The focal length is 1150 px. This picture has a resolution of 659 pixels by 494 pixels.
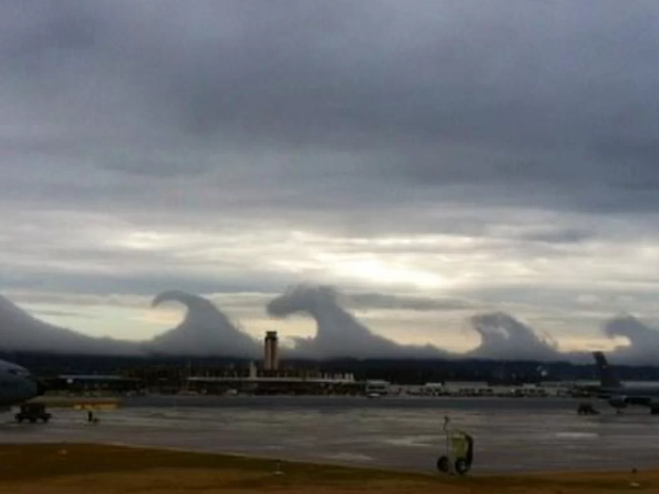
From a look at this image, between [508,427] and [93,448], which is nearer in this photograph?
[93,448]

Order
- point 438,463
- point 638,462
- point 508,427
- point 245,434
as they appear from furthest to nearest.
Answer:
point 508,427
point 245,434
point 638,462
point 438,463

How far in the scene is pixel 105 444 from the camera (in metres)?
43.5

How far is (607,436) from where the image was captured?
56207 millimetres

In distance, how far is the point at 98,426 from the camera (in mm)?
60910

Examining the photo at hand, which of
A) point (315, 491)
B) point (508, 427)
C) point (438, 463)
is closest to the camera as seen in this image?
point (315, 491)

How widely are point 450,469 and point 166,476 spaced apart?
25.6ft

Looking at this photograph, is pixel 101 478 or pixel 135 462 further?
pixel 135 462

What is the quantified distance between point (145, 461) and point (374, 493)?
11767 mm

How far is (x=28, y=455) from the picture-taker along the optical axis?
36696 millimetres

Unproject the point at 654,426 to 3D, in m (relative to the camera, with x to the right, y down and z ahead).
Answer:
(20.92, 11.56, 74.04)

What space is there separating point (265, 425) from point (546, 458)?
2840cm

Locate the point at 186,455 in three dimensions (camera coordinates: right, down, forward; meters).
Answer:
(-4.74, 6.93, 37.65)

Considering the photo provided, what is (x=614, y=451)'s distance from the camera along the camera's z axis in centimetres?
4354

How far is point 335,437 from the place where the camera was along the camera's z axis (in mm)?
50644

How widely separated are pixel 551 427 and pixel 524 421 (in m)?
10.5

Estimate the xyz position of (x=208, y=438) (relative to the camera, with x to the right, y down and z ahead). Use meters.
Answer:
(-5.19, 8.22, 48.59)

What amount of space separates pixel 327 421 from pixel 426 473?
1584 inches

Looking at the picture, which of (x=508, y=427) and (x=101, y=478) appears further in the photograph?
(x=508, y=427)

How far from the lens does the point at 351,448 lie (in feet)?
140

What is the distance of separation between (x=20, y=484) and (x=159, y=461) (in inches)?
337

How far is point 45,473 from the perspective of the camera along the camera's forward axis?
30372 mm

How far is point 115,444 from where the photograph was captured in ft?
143
